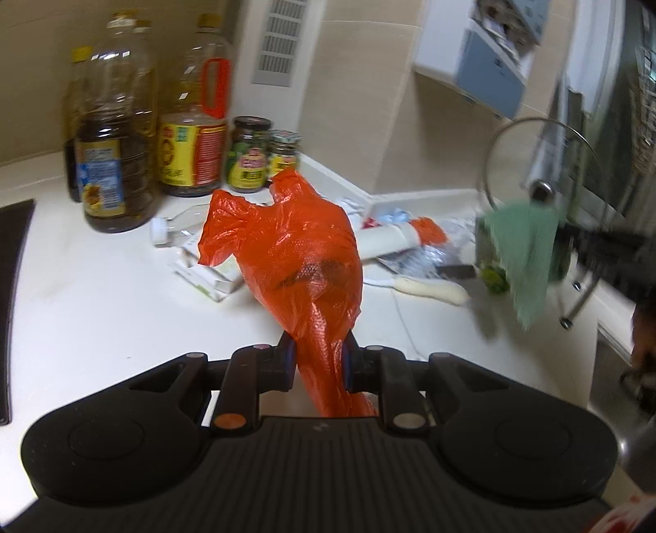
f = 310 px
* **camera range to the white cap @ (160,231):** 31.9 centimetres
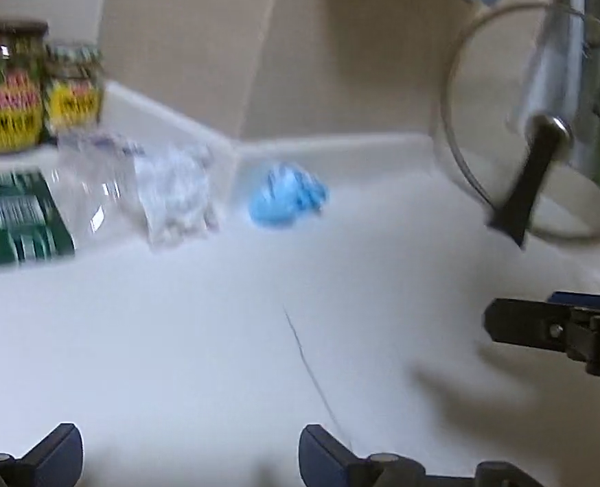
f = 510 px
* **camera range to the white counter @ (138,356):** 25.3 centimetres
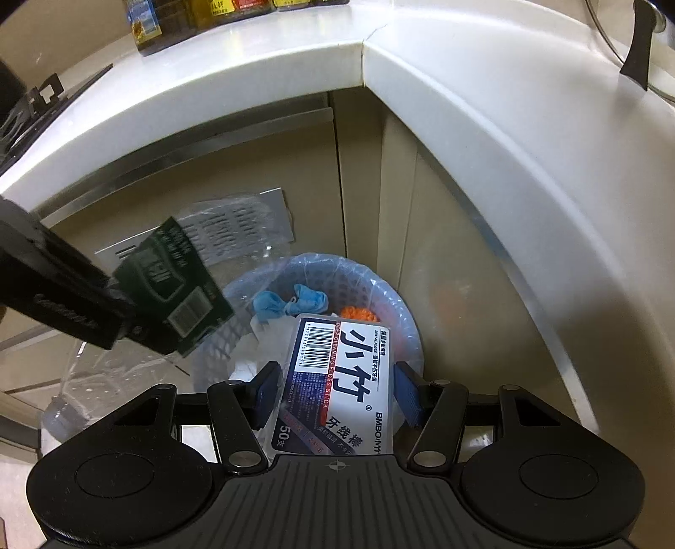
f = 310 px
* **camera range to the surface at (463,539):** 3.4 centimetres
